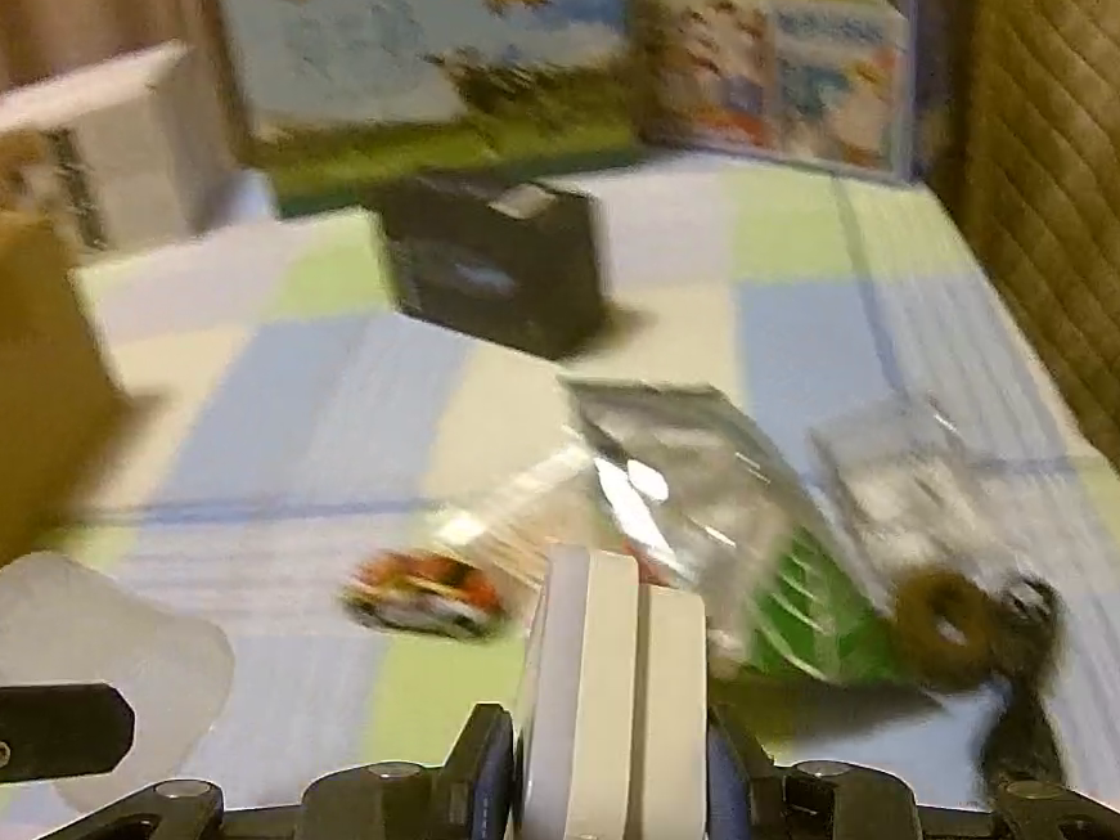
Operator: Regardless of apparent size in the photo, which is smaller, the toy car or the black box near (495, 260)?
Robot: The toy car.
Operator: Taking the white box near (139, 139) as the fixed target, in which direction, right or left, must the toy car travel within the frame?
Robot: Left.
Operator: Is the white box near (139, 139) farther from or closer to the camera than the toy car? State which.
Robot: Farther.
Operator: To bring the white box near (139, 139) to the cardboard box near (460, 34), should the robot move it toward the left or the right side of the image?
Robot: Right.
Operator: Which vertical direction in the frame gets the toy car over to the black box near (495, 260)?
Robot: Up.
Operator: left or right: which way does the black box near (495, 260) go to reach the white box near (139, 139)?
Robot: Left.
